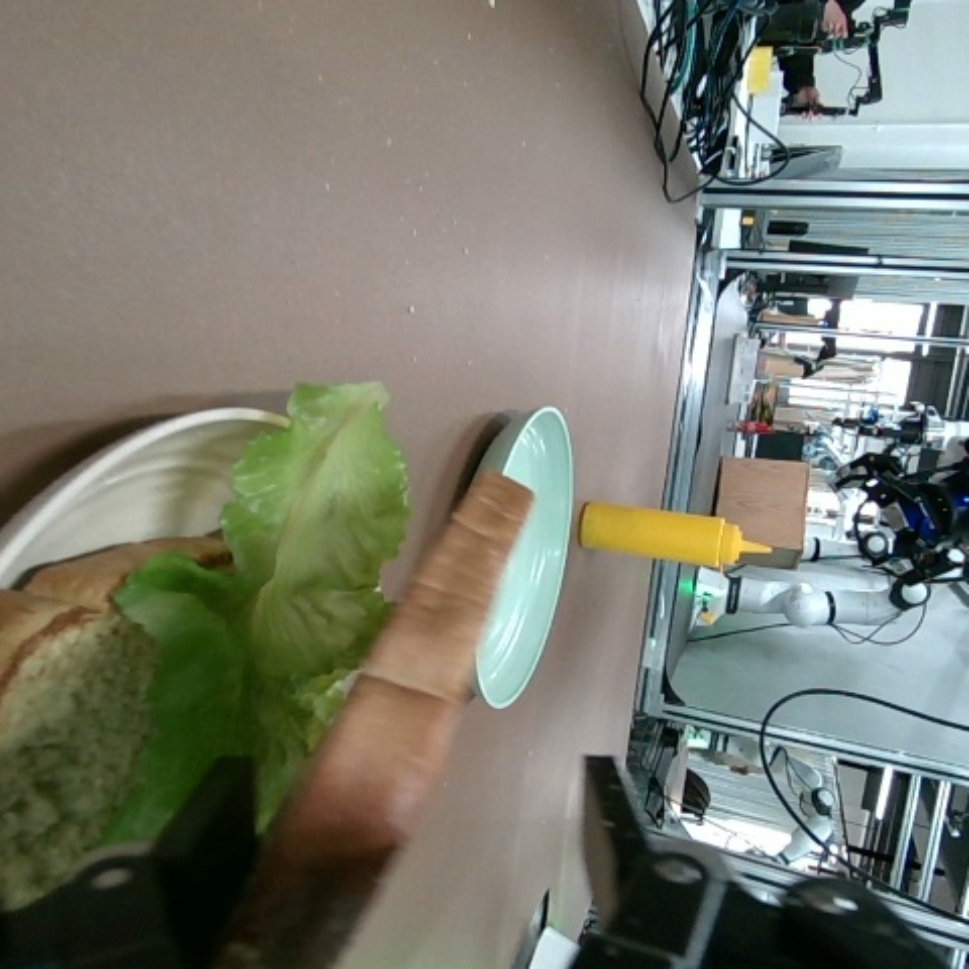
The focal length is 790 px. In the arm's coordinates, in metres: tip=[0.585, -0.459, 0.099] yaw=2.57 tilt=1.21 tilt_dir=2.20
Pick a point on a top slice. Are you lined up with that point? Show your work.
Top slice: at (433, 647)
Spot straight below the gripper: (132, 703)
Error right in the image ~ 0.011 m
Error up in the image ~ 0.030 m
Image right, in the arm's axes = (cos(yaw), sin(yaw)) = (cos(2.57), sin(2.57)) = (-0.841, 0.541)
Image up, in the arm's axes = (-sin(yaw), cos(yaw)) = (-0.541, -0.841)
Move = error right * image right + error up * image up = 0.011 * (-0.841, 0.541) + 0.030 * (-0.541, -0.841) = (-0.025, -0.019) m
Target = tip + move = (0.585, -0.459) + (-0.025, -0.019) = (0.560, -0.478) m
Length of the move = sqrt((-0.025)**2 + (-0.019)**2) = 0.031 m
Lined up (within 0.02 m)? 0.031 >= 0.02, so no
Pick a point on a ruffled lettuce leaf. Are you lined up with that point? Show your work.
Ruffled lettuce leaf: at (293, 556)
Spot straight below the gripper: (132, 703)
Error right in the image ~ 0.050 m
Error up in the image ~ 0.018 m
Image right, in the arm's axes = (cos(yaw), sin(yaw)) = (cos(2.57), sin(2.57)) = (-0.841, 0.541)
Image up, in the arm's axes = (-sin(yaw), cos(yaw)) = (-0.541, -0.841)
Move = error right * image right + error up * image up = 0.050 * (-0.841, 0.541) + 0.018 * (-0.541, -0.841) = (-0.052, 0.012) m
Target = tip + move = (0.585, -0.459) + (-0.052, 0.012) = (0.533, -0.447) m
Length of the move = sqrt((-0.052)**2 + 0.012**2) = 0.053 m
Lined up (within 0.02 m)? 0.053 >= 0.02, so no
